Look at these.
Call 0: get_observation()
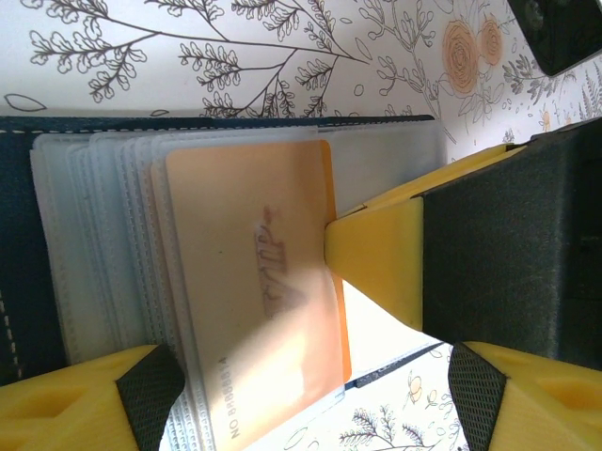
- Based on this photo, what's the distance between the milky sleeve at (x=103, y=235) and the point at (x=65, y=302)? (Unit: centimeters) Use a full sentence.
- The point at (x=65, y=302) lies at a distance from the milky sleeve at (x=103, y=235) of about 1.7 centimeters.
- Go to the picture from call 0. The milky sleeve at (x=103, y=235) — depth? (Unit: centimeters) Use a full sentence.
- The depth of the milky sleeve at (x=103, y=235) is 8.3 centimeters.
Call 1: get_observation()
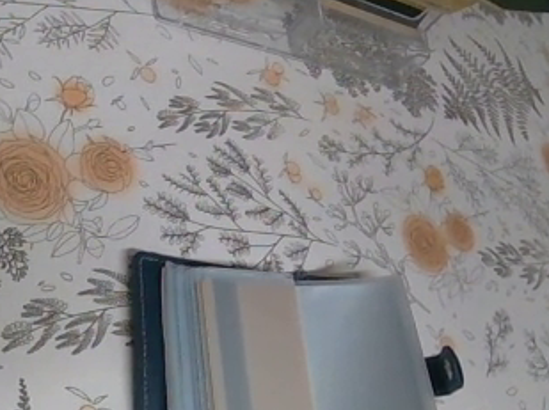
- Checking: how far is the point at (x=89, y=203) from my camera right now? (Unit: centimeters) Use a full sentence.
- In camera coordinates, the point at (x=89, y=203) has a depth of 30.6 centimeters.
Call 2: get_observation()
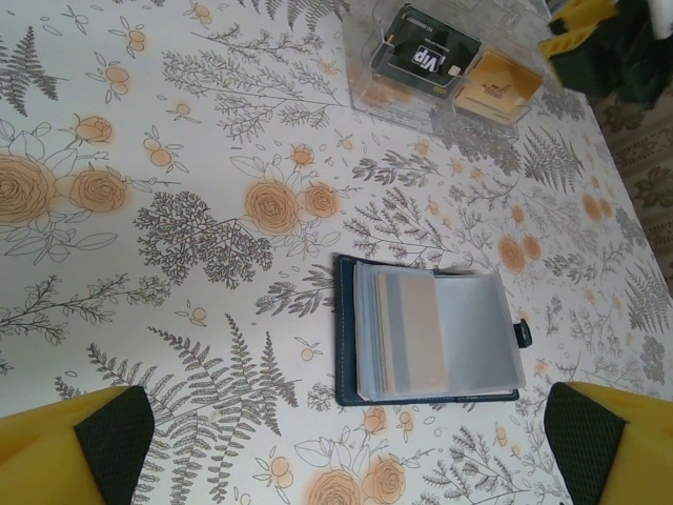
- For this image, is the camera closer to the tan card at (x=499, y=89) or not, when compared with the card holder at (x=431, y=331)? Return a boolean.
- False
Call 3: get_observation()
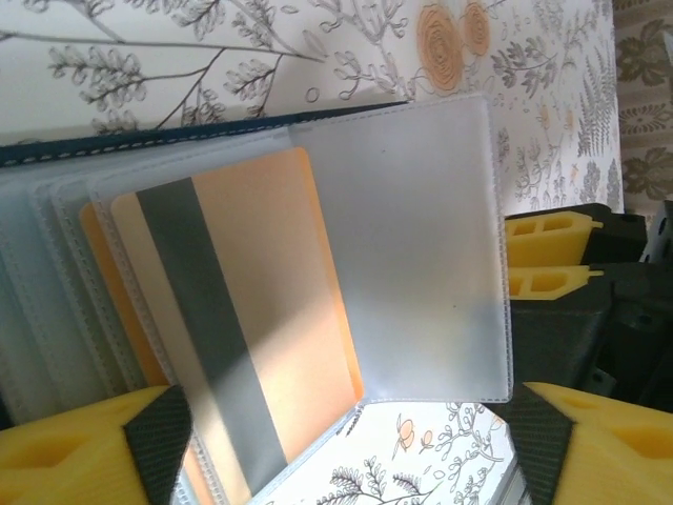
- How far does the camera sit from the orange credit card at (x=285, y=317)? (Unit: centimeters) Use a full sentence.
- Judging by eye, the orange credit card at (x=285, y=317) is 11.6 centimeters from the camera.
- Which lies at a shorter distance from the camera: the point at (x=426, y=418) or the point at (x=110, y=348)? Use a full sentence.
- Comparing the point at (x=426, y=418) and the point at (x=110, y=348), the smaller distance from the camera belongs to the point at (x=110, y=348).
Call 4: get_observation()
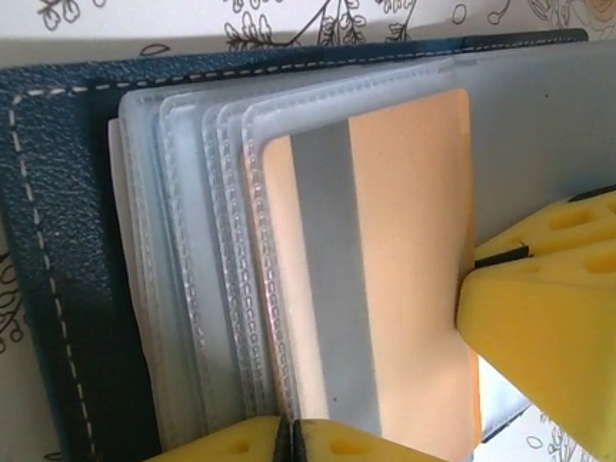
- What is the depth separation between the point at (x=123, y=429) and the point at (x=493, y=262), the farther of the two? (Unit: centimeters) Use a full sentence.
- The depth of the point at (x=493, y=262) exceeds that of the point at (x=123, y=429) by 4.3 centimeters.
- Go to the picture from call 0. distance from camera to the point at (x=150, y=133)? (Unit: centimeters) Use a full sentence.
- Measured from the camera, the point at (x=150, y=133) is 9.3 centimeters away.
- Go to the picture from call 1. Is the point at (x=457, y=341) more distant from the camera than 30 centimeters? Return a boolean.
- True
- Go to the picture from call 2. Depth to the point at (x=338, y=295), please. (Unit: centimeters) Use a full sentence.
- The point at (x=338, y=295) lies at roughly 29.0 centimeters from the camera.
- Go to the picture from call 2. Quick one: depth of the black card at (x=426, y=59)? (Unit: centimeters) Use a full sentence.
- The distance between the lens and the black card at (x=426, y=59) is 36.2 centimeters.
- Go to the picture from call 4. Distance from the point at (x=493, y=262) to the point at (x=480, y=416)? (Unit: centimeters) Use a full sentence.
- Measured in 3D, the distance from the point at (x=480, y=416) to the point at (x=493, y=262) is 3.9 centimeters.
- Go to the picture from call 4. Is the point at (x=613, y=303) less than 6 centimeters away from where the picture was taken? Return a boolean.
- False
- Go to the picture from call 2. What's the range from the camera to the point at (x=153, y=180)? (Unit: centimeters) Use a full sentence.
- The point at (x=153, y=180) has a depth from the camera of 25.1 centimeters.
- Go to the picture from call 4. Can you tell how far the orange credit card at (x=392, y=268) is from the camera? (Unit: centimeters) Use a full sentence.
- The depth of the orange credit card at (x=392, y=268) is 10.2 centimeters.
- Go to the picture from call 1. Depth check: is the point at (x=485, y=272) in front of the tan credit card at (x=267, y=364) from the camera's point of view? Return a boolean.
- False
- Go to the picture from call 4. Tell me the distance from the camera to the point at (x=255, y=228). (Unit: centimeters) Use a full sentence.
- The depth of the point at (x=255, y=228) is 8.1 centimeters.
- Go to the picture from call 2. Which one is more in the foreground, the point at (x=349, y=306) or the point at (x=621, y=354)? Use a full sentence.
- Of the point at (x=349, y=306) and the point at (x=621, y=354), the lower depth value goes to the point at (x=349, y=306).
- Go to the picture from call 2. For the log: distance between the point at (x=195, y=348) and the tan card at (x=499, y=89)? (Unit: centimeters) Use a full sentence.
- The vector from the point at (x=195, y=348) to the tan card at (x=499, y=89) has a length of 36.9 centimeters.
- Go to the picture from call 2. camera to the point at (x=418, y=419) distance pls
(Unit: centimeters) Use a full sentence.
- Along the camera's viewing axis, the point at (x=418, y=419) is 29.6 centimeters out.
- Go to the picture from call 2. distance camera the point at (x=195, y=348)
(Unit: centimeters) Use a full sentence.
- Looking through the camera, the point at (x=195, y=348) is about 23.2 centimeters away.
